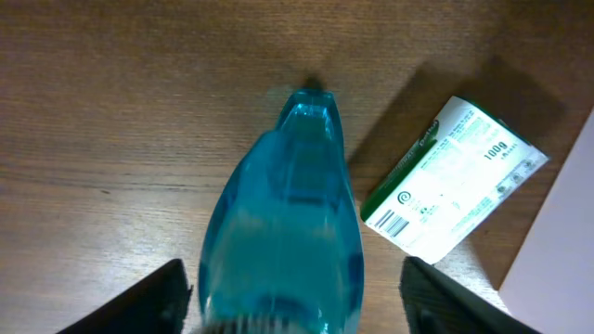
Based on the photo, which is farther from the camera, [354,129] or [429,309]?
[354,129]

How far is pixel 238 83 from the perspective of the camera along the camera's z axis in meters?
0.179

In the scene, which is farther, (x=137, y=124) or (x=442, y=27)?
(x=137, y=124)

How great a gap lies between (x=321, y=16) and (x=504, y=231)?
0.589 ft

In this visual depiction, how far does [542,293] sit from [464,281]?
0.151ft

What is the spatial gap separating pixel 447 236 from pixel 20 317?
362 millimetres

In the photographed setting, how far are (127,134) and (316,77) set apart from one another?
12.9 cm

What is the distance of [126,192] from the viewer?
21.3cm

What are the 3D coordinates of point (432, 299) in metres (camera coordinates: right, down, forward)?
(0.034, 0.033, 0.076)

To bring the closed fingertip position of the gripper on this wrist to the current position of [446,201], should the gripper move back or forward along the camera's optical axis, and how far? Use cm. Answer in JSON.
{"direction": "forward", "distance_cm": 6.9}

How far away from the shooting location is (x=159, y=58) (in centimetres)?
17.7

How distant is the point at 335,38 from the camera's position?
16.5 centimetres

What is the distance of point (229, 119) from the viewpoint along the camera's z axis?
0.613 ft

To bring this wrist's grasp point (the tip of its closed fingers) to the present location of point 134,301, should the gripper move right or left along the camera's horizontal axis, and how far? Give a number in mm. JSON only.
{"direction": "left", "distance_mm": 36}

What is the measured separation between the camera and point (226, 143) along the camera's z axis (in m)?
0.193

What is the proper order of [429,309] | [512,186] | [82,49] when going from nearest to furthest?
[429,309], [512,186], [82,49]

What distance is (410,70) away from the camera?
16.8 cm

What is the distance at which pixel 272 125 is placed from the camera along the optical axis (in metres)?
0.186

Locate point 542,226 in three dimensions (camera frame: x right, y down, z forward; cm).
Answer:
(15.2, 3.7, 18.5)

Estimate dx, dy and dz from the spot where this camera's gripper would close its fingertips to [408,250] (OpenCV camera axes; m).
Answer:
(0.067, 0.016, 0.083)

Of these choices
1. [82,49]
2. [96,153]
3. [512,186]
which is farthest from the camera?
[96,153]

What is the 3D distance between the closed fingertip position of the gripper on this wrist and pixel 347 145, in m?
0.108

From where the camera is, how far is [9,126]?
7.95 inches

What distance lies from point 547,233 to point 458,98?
4.15 inches

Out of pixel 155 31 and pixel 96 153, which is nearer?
pixel 155 31

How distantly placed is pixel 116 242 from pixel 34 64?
0.132 metres

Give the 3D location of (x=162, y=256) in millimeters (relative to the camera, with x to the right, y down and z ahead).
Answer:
(-104, 68, 230)
